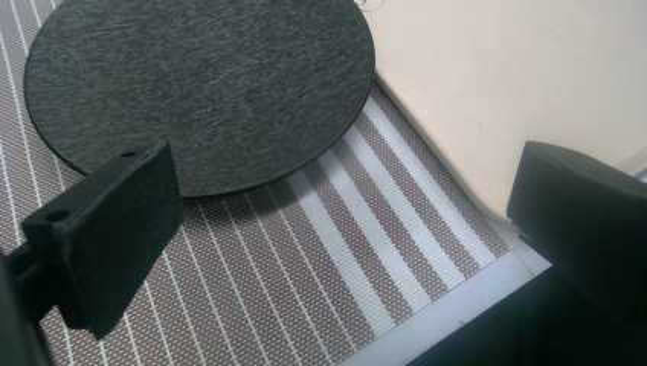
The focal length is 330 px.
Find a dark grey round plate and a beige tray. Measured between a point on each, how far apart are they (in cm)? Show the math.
Dark grey round plate: pixel (232, 78), depth ~ 21.2 cm
Beige tray: pixel (505, 72), depth ~ 23.9 cm
Offset in the image plane ~ 19.1 cm
Depth offset = 23.9 - 21.2 = 2.7 cm
Straight-line distance = sqrt(offset in the image plane**2 + depth offset**2) = sqrt(19.1**2 + 2.7**2) = 19.3 cm
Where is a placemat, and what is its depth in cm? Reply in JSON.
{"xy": [302, 263], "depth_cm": 17.2}
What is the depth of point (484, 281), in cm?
17.5
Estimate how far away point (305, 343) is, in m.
0.156
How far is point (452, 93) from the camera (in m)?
0.228
